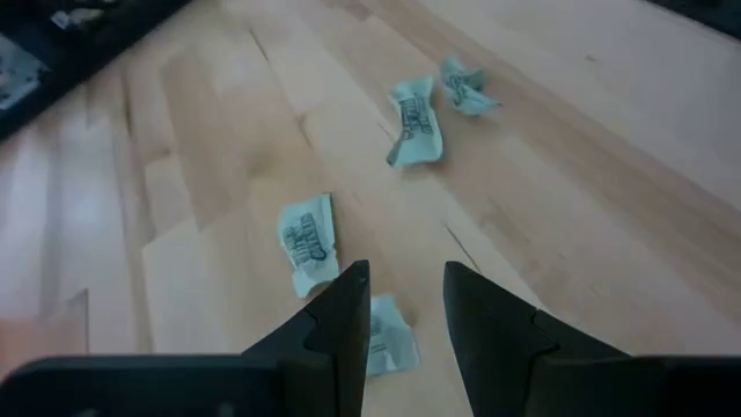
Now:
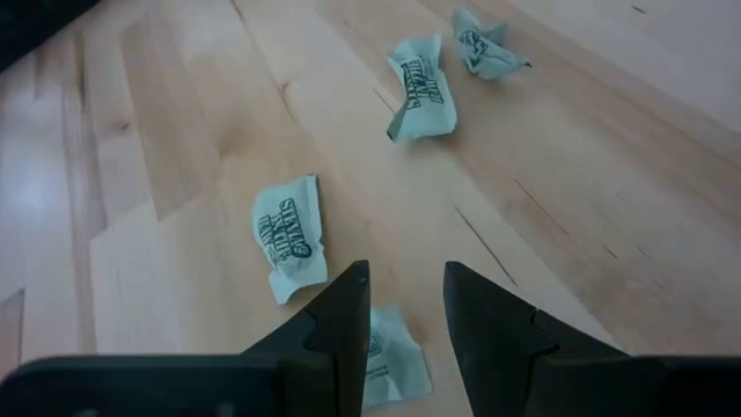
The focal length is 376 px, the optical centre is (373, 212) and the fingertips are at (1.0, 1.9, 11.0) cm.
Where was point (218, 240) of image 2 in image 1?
[249, 247]
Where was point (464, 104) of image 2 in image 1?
[449, 136]
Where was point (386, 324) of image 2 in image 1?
[384, 311]
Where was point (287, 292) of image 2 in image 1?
[307, 288]
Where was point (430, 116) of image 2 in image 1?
[421, 145]
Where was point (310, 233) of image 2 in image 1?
[325, 240]
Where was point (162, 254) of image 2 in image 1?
[203, 259]
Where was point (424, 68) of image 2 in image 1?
[417, 105]
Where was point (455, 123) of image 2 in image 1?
[441, 151]
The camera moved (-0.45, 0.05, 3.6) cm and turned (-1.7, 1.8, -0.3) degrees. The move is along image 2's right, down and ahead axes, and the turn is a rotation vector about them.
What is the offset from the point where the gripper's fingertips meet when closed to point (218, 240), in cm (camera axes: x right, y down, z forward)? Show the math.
Match in image 1: (249, 247)
Lens distortion: small
With the camera's turn undone = (249, 247) rotated by (1.7, -1.8, 0.3) degrees = (236, 235)
Parallax in x = 236 - 218 = 18 px
Pixels from centre = 236 - 373 = -137 px
Depth = (focal length * move right - pixels from centre * move ahead) / parallax = (376 * (-0.45) - (-137) * 3.6) / 18 = (-169.2 - (-493.2)) / 18 = 324 / 18 = 18.0 cm
Right of the camera = (x - centre x) * depth / focal length = (218 - 373) * 18.0 / 376 = -7.4 cm
Down from the camera = (y - centre y) * depth / focal length = (240 - 212) * 18.0 / 376 = 1.3 cm
Offset = (right, down, depth) - fingertips = (-7.4, 1.3, 18.0) - (1.0, 1.9, 11.0) = (-8.4, -0.6, 7.0) cm
Between the fingers? no
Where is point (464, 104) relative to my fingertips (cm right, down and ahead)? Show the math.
Match in image 1: (449, 136)
Lens distortion: small
With the camera's turn undone = (449, 136) rotated by (1.7, -1.8, 0.3) degrees = (438, 125)
Parallax in x = 438 - 464 = -26 px
Pixels from centre = 438 - 373 = 65 px
Depth = (focal length * move right - pixels from centre * move ahead) / parallax = (376 * (-0.45) - 65 * 3.6) / (-26) = (-169.2 - 234) / (-26) = -403.2 / (-26) = 15.5 cm
Right of the camera = (x - centre x) * depth / focal length = (464 - 373) * 15.5 / 376 = 3.8 cm
Down from the camera = (y - centre y) * depth / focal length = (104 - 212) * 15.5 / 376 = -4.5 cm
Offset = (right, down, depth) - fingertips = (3.8, -4.5, 15.5) - (1.0, 1.9, 11.0) = (2.8, -6.4, 4.5) cm
Between the fingers? no
